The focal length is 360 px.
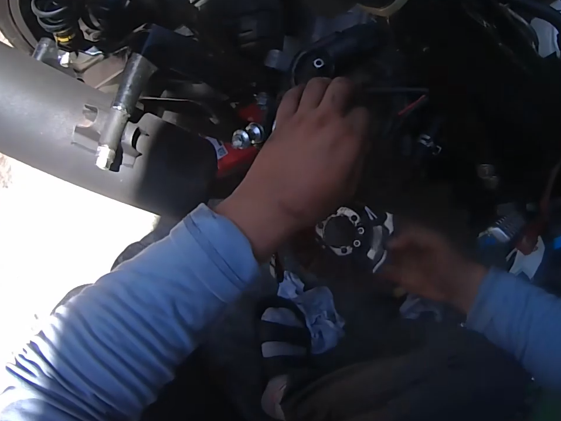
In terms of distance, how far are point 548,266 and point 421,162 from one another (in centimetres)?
82.5

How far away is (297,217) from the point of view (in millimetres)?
272

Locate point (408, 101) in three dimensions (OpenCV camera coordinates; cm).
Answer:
(13.5, -11.3, 35.3)

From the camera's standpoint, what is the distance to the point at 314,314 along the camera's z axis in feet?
2.357

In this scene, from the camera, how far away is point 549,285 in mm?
871

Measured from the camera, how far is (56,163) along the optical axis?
31.6 centimetres

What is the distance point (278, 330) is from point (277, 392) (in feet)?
0.416

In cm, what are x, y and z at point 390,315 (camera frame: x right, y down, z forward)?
(21.8, 22.3, 69.7)

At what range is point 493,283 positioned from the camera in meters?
0.330

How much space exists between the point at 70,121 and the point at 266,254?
0.226 meters

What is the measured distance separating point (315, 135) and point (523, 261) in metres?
0.879

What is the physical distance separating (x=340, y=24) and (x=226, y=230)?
0.864ft

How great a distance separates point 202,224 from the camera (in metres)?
0.254

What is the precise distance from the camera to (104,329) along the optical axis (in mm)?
215

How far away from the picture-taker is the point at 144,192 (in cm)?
37.3

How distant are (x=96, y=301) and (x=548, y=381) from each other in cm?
43.1

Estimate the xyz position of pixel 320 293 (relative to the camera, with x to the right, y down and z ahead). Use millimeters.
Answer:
(79, 174, 733)

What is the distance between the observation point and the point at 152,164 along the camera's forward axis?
36.4cm
